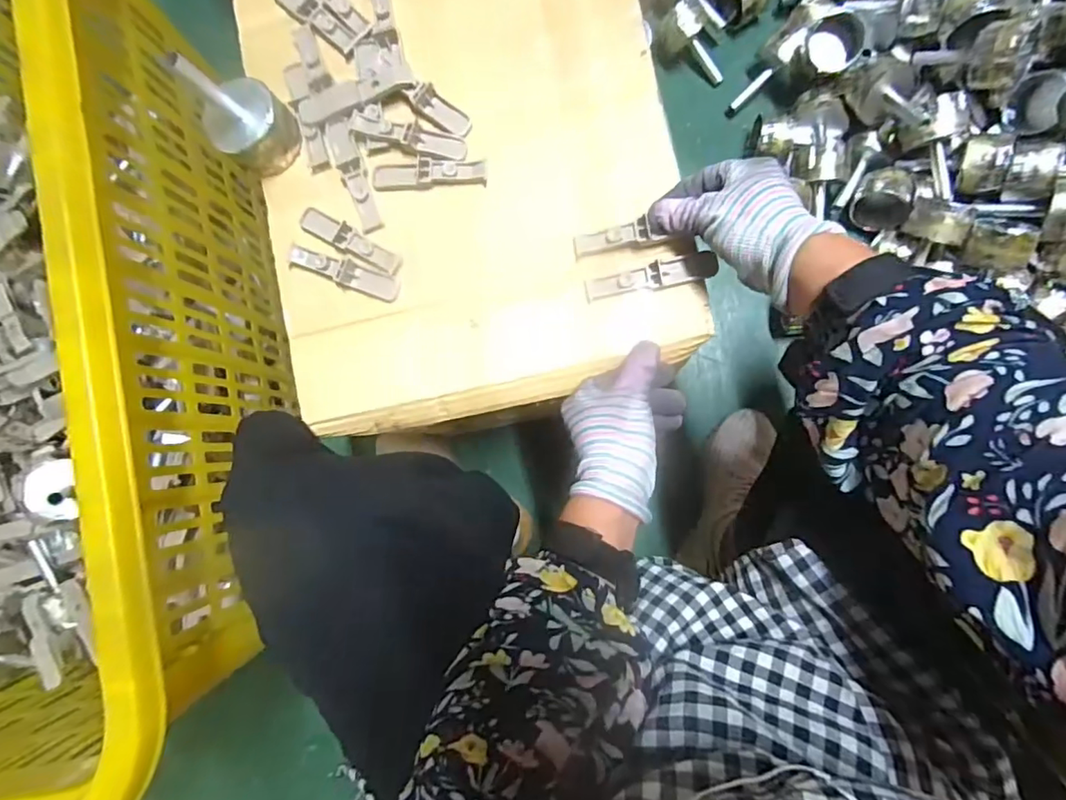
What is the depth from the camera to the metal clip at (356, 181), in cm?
45.1
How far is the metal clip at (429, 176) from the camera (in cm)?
44.5
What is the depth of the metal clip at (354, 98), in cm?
44.2
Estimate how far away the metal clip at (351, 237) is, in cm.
44.9
